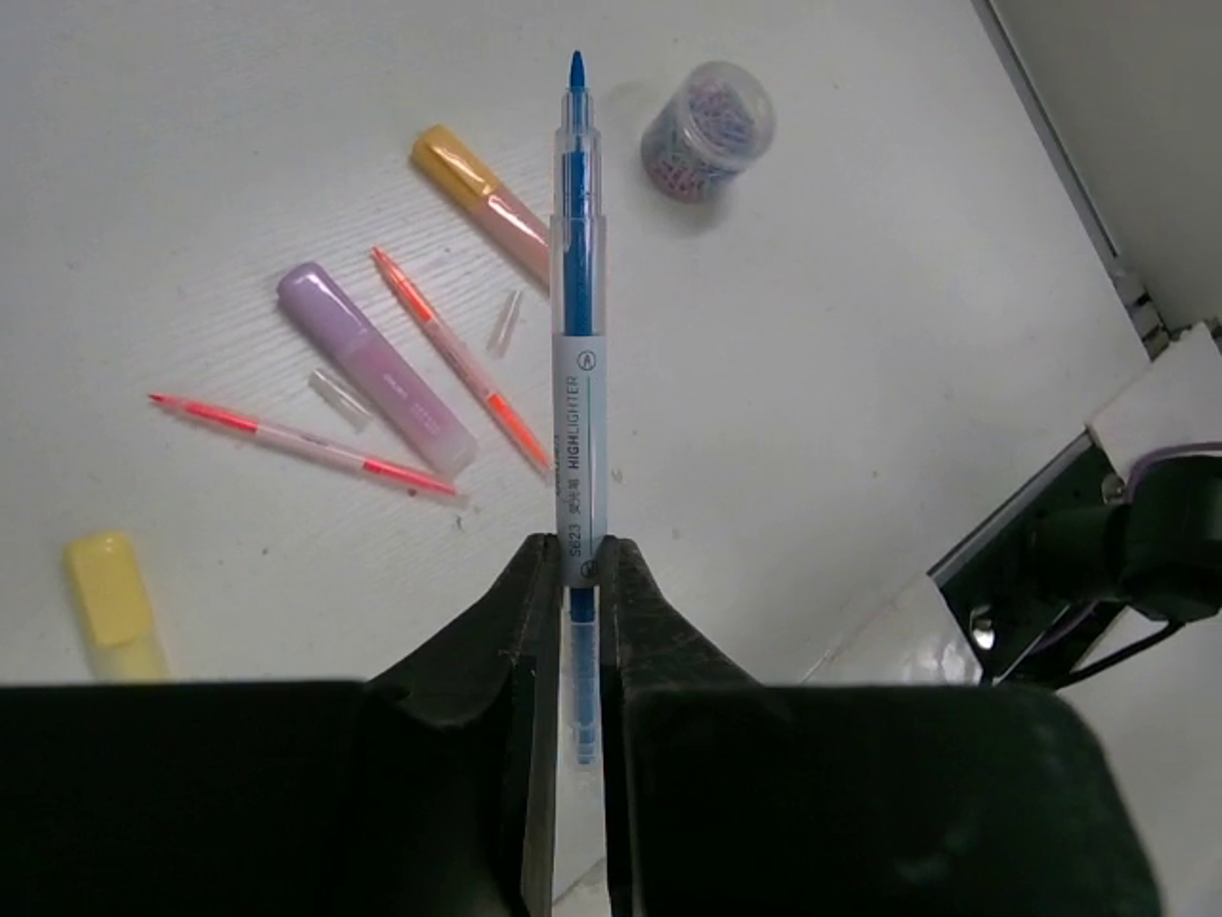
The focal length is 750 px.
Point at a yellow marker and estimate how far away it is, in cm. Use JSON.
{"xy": [104, 568], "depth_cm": 29.6}
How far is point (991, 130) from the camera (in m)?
0.572
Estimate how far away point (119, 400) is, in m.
0.318
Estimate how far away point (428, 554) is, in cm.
36.1
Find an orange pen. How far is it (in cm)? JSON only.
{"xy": [440, 333], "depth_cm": 37.2}
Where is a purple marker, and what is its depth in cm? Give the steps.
Pixel: (316, 304)
Edge pixels: (287, 273), (465, 465)
Apparent size = √((465 - 287)² + (465 - 273)²) = 262 px
Physical size ≈ 11.9 cm
Depth = focal length × physical size / apparent size = 750 × 11.9 / 262 = 34.1 cm
